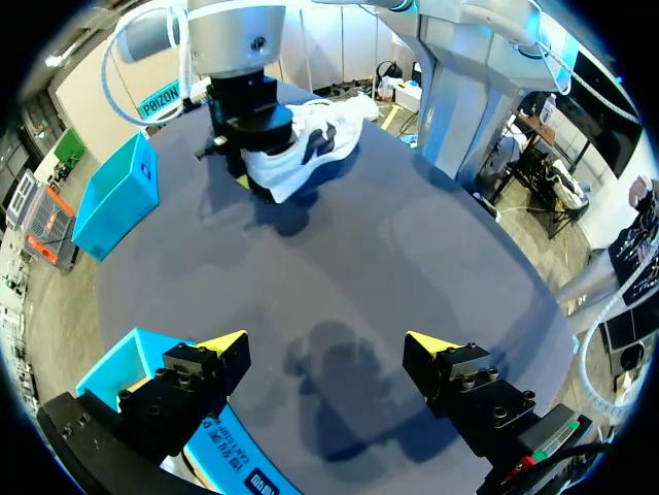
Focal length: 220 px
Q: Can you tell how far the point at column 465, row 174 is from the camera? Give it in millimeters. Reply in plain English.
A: The point at column 465, row 174 sits 765 millimeters from the camera.
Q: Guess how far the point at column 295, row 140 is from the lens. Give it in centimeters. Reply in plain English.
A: Seen from the camera, the point at column 295, row 140 lies at a depth of 30.9 centimeters.
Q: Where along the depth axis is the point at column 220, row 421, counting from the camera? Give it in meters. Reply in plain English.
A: Relative to the camera, the point at column 220, row 421 sits at a depth of 0.211 meters.
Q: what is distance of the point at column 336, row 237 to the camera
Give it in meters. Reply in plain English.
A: Measured from the camera, the point at column 336, row 237 is 0.385 meters away.
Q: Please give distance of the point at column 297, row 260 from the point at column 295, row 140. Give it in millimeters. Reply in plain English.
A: The vector from the point at column 297, row 260 to the point at column 295, row 140 has a length of 199 millimeters.
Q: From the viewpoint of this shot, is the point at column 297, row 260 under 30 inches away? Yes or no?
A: yes
